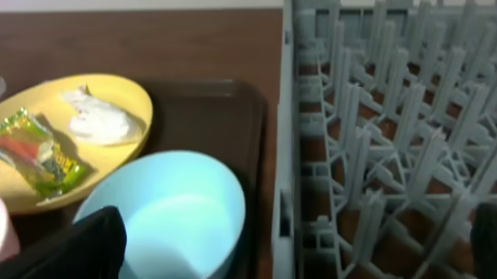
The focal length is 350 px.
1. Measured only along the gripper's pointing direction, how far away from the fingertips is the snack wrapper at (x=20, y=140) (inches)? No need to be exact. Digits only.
9
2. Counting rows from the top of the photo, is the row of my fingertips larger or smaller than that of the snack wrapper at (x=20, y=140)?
larger
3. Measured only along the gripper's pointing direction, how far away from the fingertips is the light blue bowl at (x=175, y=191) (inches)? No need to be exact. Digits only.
7
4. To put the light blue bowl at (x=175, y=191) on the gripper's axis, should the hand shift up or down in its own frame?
down
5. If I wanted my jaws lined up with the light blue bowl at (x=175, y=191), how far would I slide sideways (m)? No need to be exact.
0.10 to the left
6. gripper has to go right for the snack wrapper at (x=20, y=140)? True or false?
false
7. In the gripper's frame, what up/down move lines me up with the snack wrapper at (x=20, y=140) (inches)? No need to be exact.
4 down
